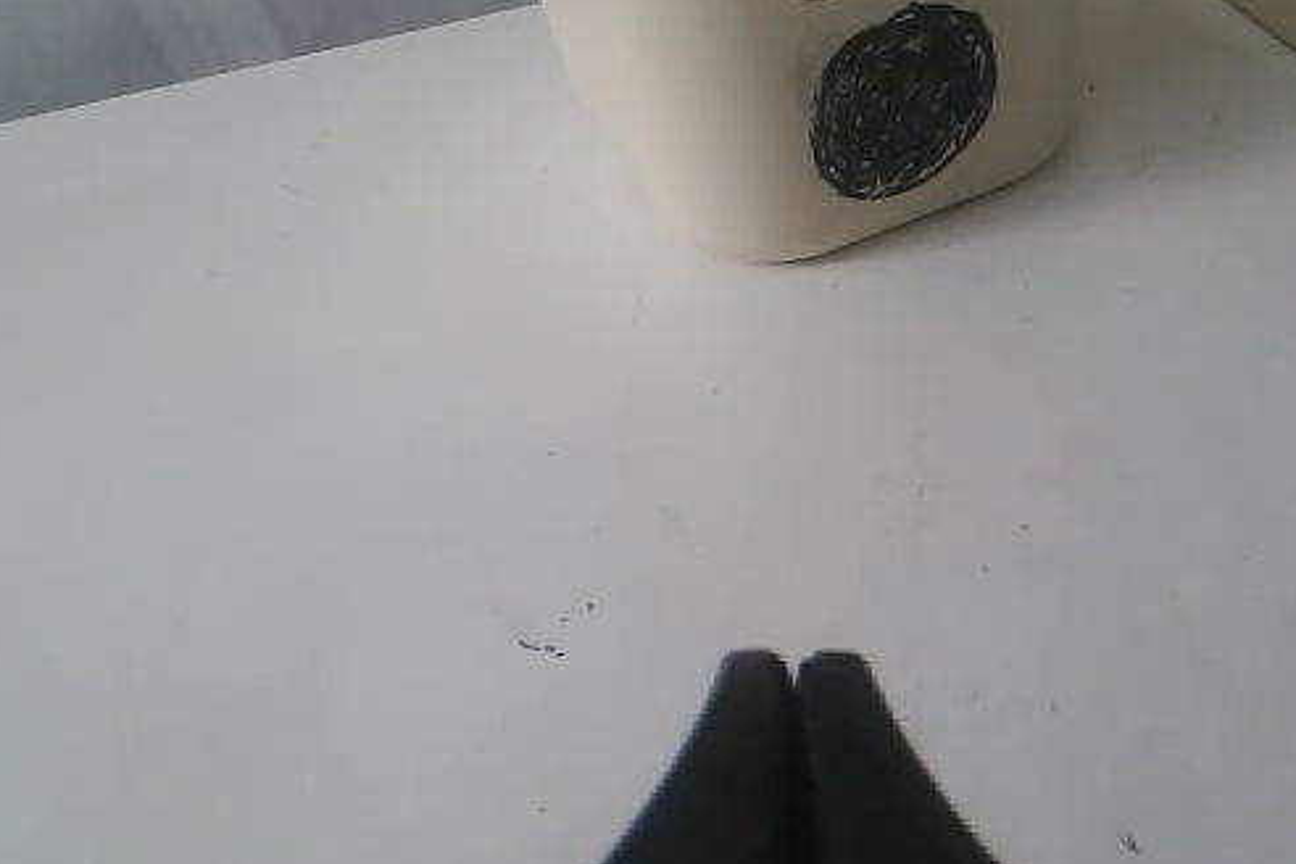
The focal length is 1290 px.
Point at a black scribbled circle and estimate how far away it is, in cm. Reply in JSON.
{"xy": [904, 96], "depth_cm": 41.9}
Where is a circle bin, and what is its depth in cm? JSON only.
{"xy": [799, 109], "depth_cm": 40.8}
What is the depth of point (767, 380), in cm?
40.3
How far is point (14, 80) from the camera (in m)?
0.73
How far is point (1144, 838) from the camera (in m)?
0.26
